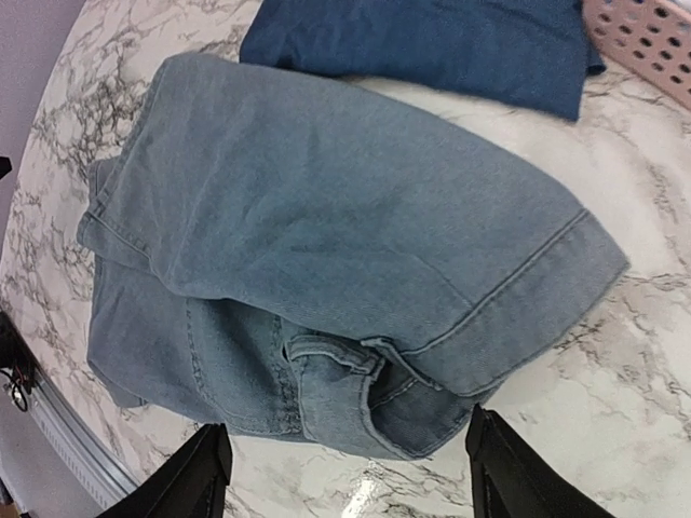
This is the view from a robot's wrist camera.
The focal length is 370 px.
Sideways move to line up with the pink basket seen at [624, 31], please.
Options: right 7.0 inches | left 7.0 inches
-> right 7.0 inches
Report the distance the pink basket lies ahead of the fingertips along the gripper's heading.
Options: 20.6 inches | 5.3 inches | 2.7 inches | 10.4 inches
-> 5.3 inches
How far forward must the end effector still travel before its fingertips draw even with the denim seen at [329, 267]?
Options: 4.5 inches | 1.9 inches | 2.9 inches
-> 4.5 inches
